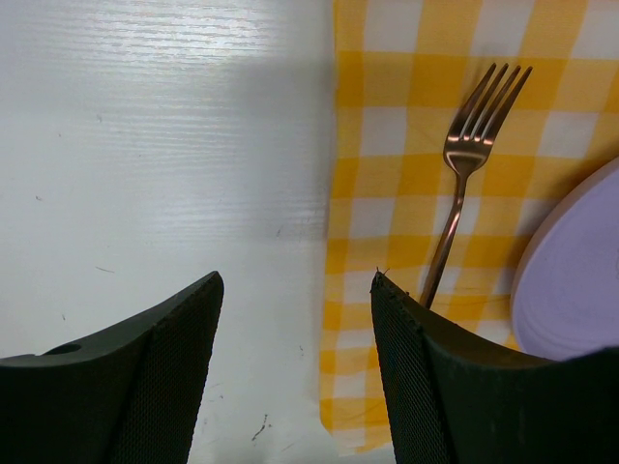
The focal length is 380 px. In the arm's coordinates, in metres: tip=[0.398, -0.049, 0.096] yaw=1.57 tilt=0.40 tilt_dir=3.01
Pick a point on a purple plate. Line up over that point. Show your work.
Purple plate: pixel (566, 282)
Going straight down, the gripper lands at: (292, 197)
Offset right in the image ≈ 0.183 m
Offset up in the image ≈ -0.061 m
Image right, in the arm's axes = (cos(yaw), sin(yaw)) = (cos(1.57), sin(1.57)) = (0.001, 1.000)
Image up, in the arm's axes = (-sin(yaw), cos(yaw)) = (-1.000, 0.001)
Move = offset right × image right + offset up × image up = 0.183 × (0.001, 1.000) + (-0.061) × (-1.000, 0.001) = (0.061, 0.183) m
Goal = tip + move = (0.398, -0.049) + (0.061, 0.183) = (0.459, 0.134) m
Distance to move = √(0.061² + 0.183²) = 0.193 m
Already lined up (within 0.02 m)? 0.193 ≥ 0.02, so no
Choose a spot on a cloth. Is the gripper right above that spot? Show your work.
Cloth: pixel (411, 57)
Going straight down, the gripper lands at: (292, 197)
Offset right in the image ≈ 0.059 m
Offset up in the image ≈ 0.076 m
Image right, in the arm's axes = (cos(yaw), sin(yaw)) = (cos(1.57), sin(1.57)) = (0.001, 1.000)
Image up, in the arm's axes = (-sin(yaw), cos(yaw)) = (-1.000, 0.001)
Move = offset right × image right + offset up × image up = 0.059 × (0.001, 1.000) + 0.076 × (-1.000, 0.001) = (-0.076, 0.059) m
Goal = tip + move = (0.398, -0.049) + (-0.076, 0.059) = (0.322, 0.010) m
Distance to move = √((-0.076)² + 0.059²) = 0.096 m
Lined up (within 0.02 m)? 0.096 ≥ 0.02, so no
